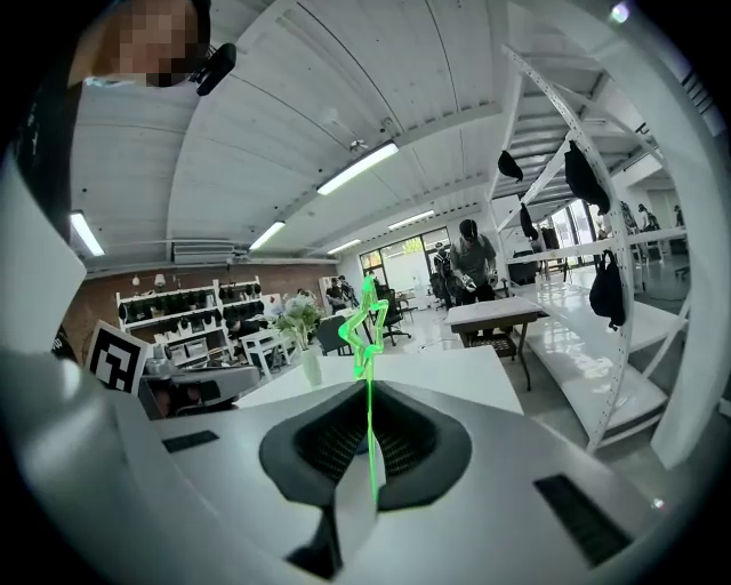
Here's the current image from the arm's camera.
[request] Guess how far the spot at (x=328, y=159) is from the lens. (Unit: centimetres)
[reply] The camera is 263.8 centimetres from the spot at (x=328, y=159).
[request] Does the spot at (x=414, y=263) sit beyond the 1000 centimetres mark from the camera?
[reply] no
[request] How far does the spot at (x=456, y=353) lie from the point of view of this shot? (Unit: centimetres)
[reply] 72.2 centimetres or so.
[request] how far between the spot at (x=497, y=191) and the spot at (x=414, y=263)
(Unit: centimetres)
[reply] I'd say 392.5 centimetres.
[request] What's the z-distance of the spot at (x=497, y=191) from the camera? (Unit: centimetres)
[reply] About 205.8 centimetres.
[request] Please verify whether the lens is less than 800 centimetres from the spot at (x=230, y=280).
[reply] yes
